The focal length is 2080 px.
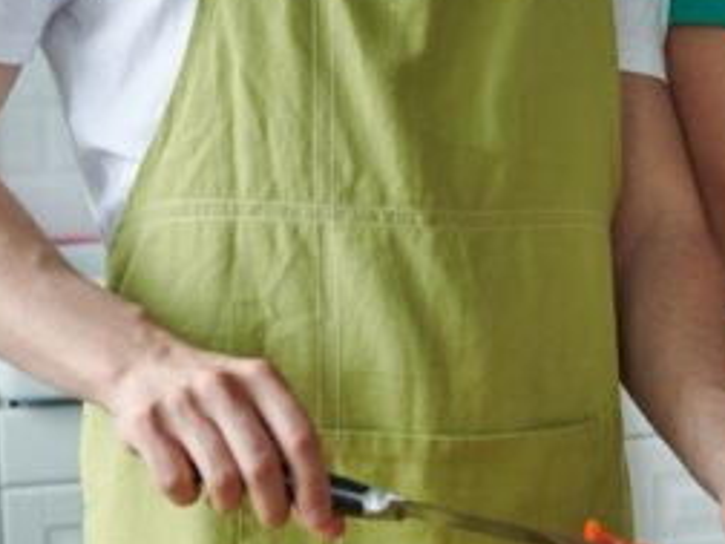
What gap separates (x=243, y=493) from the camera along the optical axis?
1.33 m

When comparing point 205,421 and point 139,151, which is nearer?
point 205,421

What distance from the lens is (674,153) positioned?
5.60ft

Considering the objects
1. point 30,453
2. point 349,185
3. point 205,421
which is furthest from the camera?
point 30,453

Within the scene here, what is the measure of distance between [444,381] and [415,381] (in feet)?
0.08

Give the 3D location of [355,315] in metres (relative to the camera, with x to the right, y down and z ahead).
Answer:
(0.00, 0.03, 1.51)

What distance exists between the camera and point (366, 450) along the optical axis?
152 centimetres

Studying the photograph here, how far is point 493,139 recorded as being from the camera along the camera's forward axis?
1554mm

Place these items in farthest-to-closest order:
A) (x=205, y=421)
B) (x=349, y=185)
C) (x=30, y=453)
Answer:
(x=30, y=453)
(x=349, y=185)
(x=205, y=421)

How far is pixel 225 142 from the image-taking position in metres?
1.51

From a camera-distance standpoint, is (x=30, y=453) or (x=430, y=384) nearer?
(x=430, y=384)

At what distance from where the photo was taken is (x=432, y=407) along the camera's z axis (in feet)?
5.03

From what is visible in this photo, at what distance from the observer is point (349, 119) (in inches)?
59.8

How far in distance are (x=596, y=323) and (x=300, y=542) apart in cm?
29

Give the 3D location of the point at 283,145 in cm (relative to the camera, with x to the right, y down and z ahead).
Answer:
(-6, -9, 151)

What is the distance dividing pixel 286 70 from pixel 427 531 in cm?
35

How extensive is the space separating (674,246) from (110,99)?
0.46 m

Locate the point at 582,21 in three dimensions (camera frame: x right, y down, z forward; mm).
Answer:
(172, -196, 1618)

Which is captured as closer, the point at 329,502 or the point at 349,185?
the point at 329,502

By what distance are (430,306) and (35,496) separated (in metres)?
1.61

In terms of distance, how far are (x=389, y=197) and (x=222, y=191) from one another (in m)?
0.12

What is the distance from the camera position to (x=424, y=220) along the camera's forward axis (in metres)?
1.53

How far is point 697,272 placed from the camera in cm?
166
